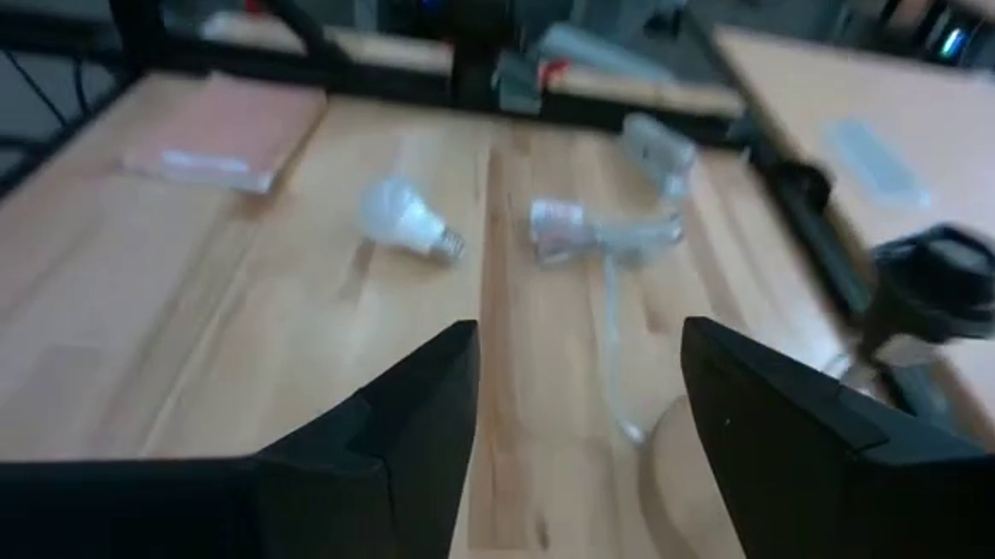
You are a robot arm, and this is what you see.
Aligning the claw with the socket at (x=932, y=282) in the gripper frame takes 0.14 meters to the right and 0.03 meters down.
